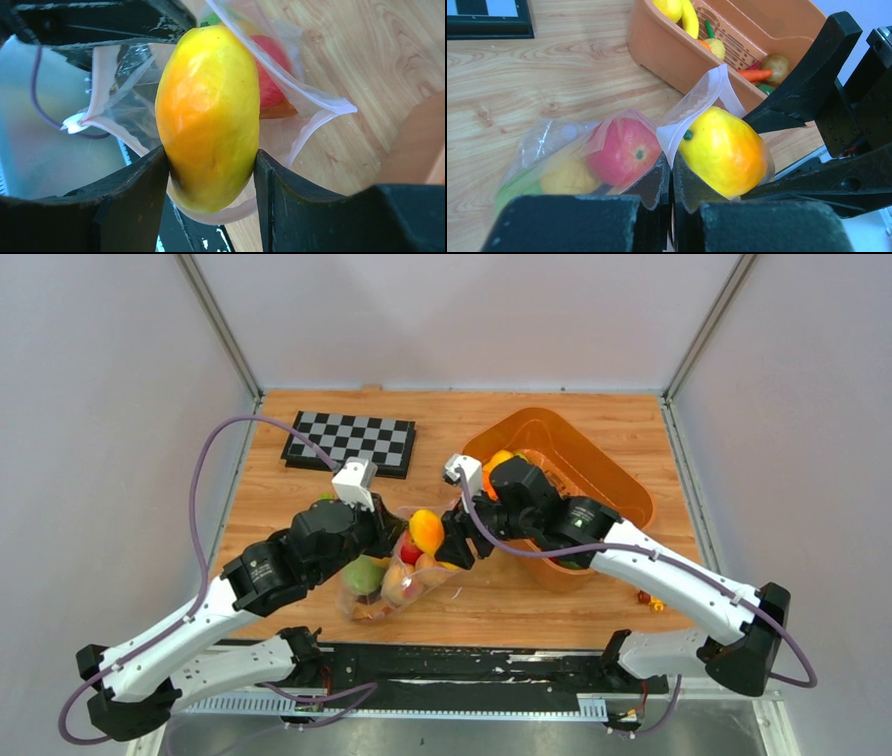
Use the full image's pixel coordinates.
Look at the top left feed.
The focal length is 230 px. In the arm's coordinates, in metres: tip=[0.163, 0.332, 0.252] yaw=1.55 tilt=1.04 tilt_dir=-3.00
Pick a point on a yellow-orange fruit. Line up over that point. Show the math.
Yellow-orange fruit: at (210, 105)
Where the gripper would land: (210, 152)
Gap right in the picture ~ 0.016 m
Gap up in the picture ~ 0.020 m
Picture right, in the arm's axes = (cos(yaw), sin(yaw)) = (cos(1.55), sin(1.55)) = (0.021, 1.000)
Picture up, in the arm's axes = (-sin(yaw), cos(yaw)) = (-1.000, 0.021)
Move = gap right * picture right + gap up * picture up = 0.016 * (0.021, 1.000) + 0.020 * (-1.000, 0.021) = (-0.020, 0.016) m
New position = tip + move = (0.163, 0.332) + (-0.020, 0.016) = (0.143, 0.348) m
Length of the move = sqrt((-0.020)**2 + 0.016**2) = 0.026 m
Already lined up (within 0.02 m)? 0.026 >= 0.02, so no
